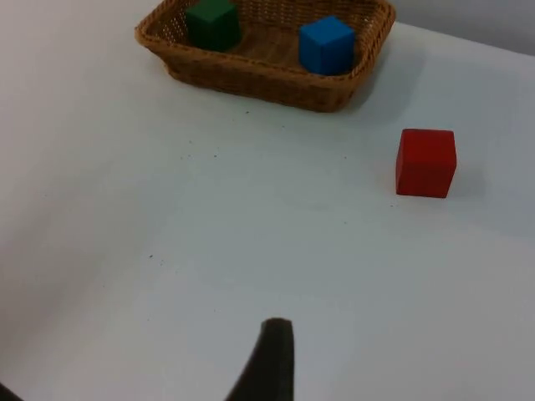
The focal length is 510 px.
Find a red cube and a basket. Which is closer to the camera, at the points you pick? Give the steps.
Red cube: at (426, 163), depth ~ 48.7 cm
Basket: at (260, 79), depth ~ 60.0 cm
Depths: 48.7 < 60.0
Answer: red cube
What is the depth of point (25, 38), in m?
0.76
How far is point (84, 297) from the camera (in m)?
0.46
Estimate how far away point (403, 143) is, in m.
0.51
